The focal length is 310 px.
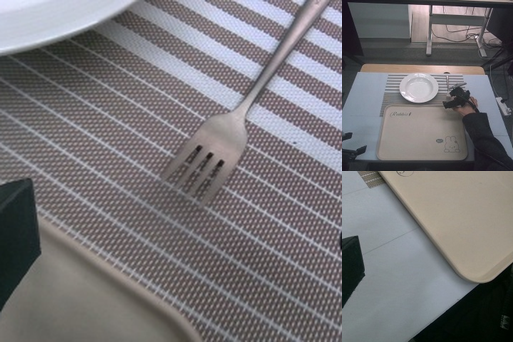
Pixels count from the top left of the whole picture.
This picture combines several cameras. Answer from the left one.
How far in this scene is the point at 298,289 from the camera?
12.4 centimetres

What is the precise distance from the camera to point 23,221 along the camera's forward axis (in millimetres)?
77

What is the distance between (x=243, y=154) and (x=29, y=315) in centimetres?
10.7

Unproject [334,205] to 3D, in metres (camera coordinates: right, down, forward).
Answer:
(0.072, 0.016, 0.140)

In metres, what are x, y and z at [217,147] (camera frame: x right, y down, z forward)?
(0.021, -0.011, 0.141)

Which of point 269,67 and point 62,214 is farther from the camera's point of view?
point 269,67

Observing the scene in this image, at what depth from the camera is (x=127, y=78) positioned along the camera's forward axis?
148 mm

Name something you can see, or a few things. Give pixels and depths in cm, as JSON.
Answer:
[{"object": "striped placemat", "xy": [317, 235], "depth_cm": 13.3}, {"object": "fork", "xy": [229, 128], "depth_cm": 14.5}]

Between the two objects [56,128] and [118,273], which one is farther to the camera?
[56,128]

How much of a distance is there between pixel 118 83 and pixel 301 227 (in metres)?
0.105

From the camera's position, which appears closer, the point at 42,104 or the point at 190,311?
the point at 190,311

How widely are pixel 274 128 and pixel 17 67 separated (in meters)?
0.125

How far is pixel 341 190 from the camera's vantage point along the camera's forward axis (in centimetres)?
14.3

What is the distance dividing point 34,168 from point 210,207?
75mm

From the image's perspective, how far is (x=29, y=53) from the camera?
146 mm

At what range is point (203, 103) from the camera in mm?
149

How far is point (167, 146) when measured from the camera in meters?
0.138

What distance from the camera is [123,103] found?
0.469 feet
